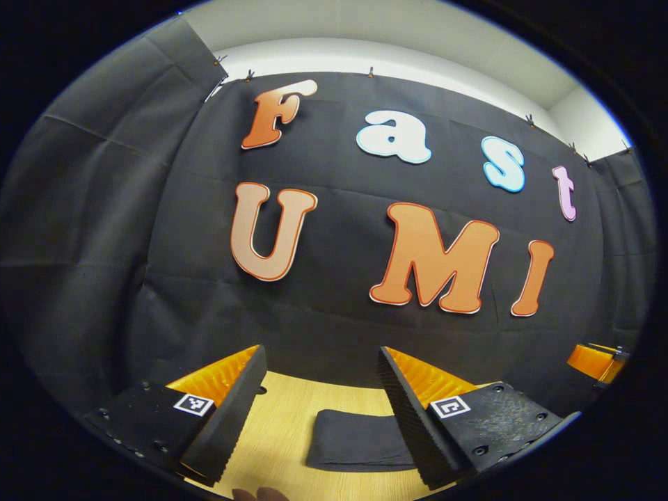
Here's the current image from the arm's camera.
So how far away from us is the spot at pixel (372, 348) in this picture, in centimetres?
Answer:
48.7 centimetres
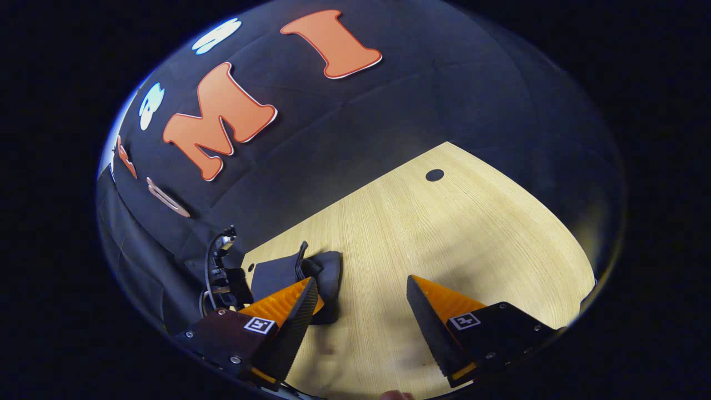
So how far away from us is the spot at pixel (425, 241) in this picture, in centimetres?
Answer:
35.3 centimetres
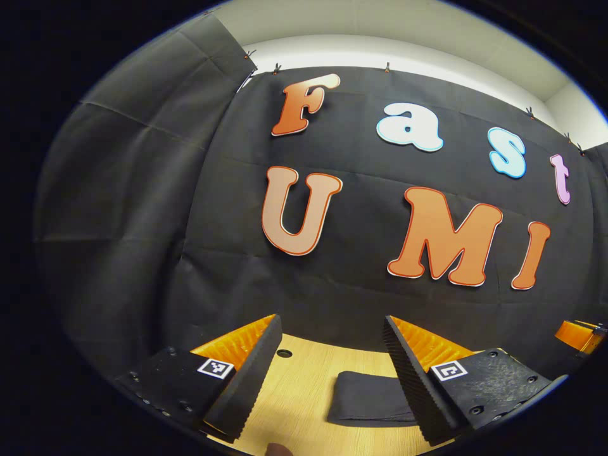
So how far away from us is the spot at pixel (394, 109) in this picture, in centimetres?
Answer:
52.2 centimetres
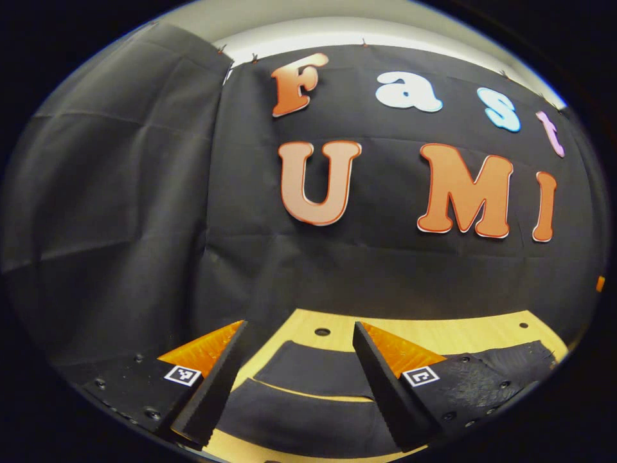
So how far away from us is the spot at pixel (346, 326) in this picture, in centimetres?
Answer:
69.2 centimetres
